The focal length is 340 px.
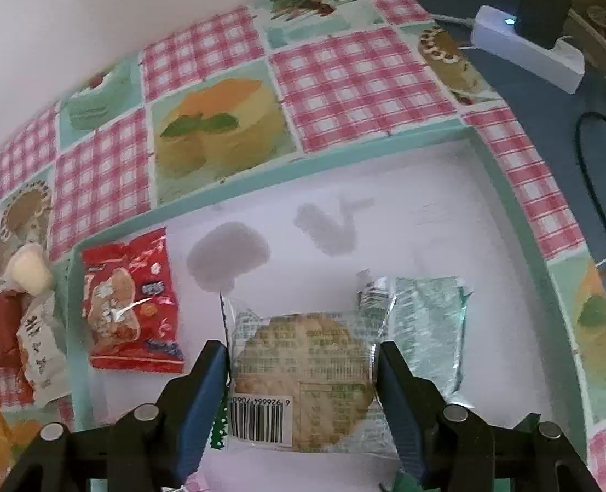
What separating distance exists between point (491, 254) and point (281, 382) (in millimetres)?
148

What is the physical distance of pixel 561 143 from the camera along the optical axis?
0.20 meters

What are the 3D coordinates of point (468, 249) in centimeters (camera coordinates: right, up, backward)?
(9.9, -0.2, -18.6)

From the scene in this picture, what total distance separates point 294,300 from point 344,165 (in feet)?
0.29

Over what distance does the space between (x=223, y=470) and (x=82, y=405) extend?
10.4cm

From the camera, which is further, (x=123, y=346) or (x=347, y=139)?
(x=347, y=139)

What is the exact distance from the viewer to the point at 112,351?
18.2 cm

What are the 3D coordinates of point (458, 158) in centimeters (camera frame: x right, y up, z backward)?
(10.3, 5.8, -20.2)

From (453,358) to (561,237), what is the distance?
0.12m

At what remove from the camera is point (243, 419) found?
0.11 metres

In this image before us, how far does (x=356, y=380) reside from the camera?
4.18 inches

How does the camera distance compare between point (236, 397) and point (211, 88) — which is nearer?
point (236, 397)

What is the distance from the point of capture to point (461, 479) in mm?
48

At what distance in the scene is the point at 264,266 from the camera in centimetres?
20.5

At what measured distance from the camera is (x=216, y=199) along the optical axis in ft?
0.68

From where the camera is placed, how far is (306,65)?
0.859 feet

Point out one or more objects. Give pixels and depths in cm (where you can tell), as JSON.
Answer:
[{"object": "round cracker", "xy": [302, 382], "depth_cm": 10.8}, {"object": "red snack packet", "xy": [128, 305], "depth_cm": 18.1}, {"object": "pale green packet", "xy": [428, 328], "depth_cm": 15.0}, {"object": "white power strip", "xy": [529, 43], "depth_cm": 21.1}, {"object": "cream jelly cup", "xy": [28, 270], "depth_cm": 21.1}, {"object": "dark red packet", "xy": [3, 333]}]

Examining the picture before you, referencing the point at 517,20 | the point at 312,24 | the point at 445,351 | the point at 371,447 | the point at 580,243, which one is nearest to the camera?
the point at 371,447
